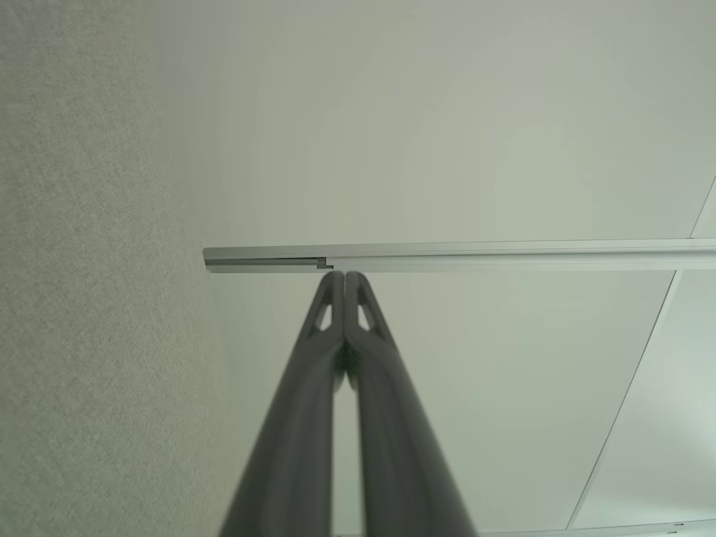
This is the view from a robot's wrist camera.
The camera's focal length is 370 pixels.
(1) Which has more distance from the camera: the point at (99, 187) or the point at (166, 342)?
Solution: The point at (166, 342)
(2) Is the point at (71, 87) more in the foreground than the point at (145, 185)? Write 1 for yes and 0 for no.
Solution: 1
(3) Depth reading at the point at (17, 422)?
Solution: 166 millimeters
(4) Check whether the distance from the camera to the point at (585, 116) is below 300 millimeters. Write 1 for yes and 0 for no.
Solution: 0
